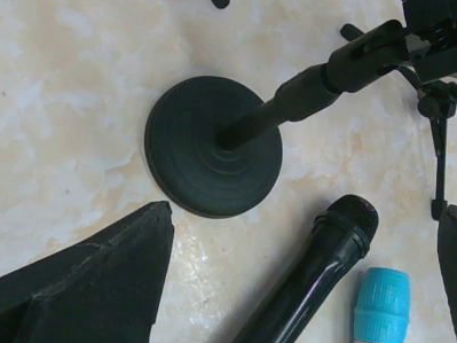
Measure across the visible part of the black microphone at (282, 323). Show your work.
True size ~ 3.4 cm
Edge pixels: (258, 307), (298, 335)
Size in the image = sqrt((298 - 258)**2 + (335 - 307)**2) = 49 px
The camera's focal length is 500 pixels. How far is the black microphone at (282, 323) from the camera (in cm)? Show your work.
Distance from the camera = focal length * true size / size in the image = 500 * 3.4 / 49 = 34.7 cm
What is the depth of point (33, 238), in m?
0.302
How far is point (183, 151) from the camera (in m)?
0.352
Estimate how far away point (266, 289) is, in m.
0.383
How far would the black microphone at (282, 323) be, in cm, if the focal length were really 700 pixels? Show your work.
Distance from the camera = focal length * true size / size in the image = 700 * 3.4 / 49 = 48.6 cm
